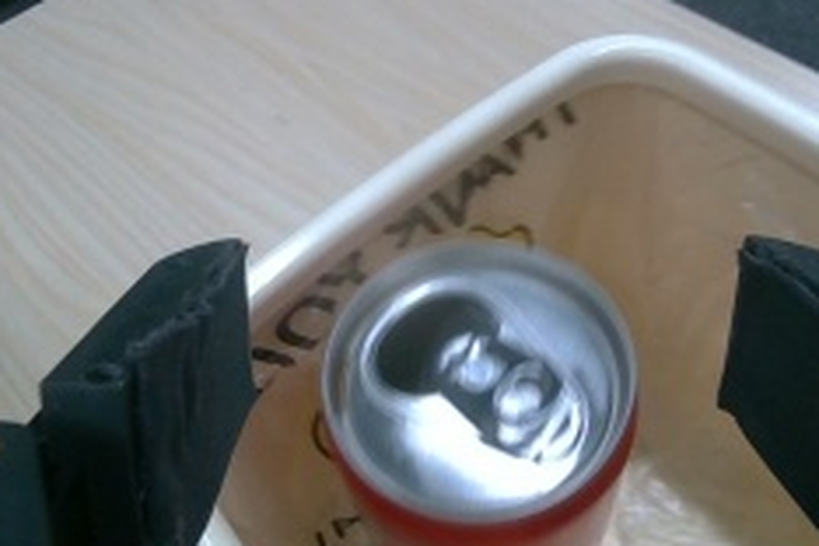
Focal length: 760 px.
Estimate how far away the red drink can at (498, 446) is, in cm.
12.5
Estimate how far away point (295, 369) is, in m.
0.171
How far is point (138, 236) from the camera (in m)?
0.343
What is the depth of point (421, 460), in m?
0.125
